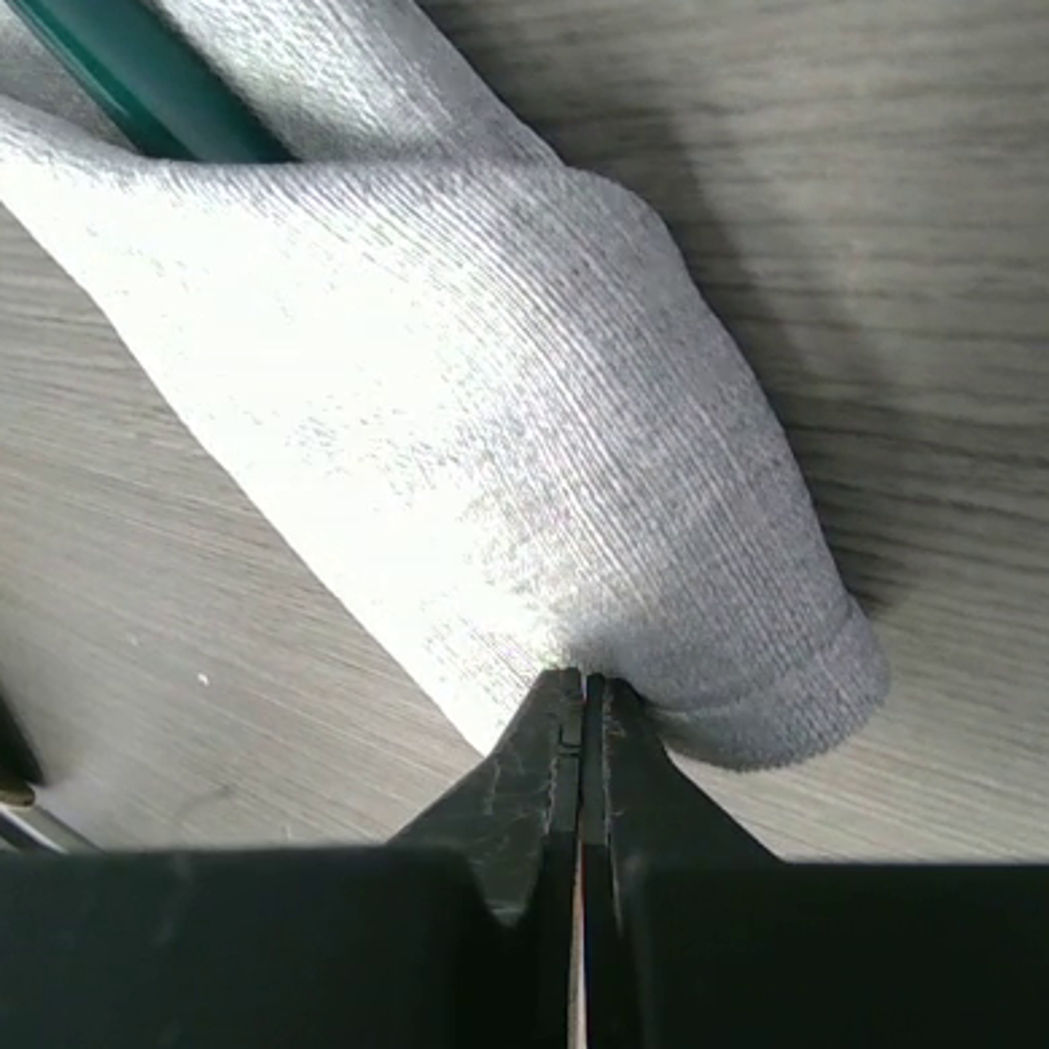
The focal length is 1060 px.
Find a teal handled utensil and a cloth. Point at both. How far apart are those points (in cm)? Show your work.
Teal handled utensil: at (168, 103), depth: about 12.3 cm
Cloth: at (445, 348), depth: about 11.5 cm
Gap across the image: about 4.6 cm
Depth gap = 12.3 - 11.5 = 0.8 cm
Distance = sqrt(gap across the image^2 + depth gap^2) = sqrt(4.6^2 + 0.8^2) = 4.7 cm
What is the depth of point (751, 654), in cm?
12.3
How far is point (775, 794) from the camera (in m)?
0.166
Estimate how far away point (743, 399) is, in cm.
11.9
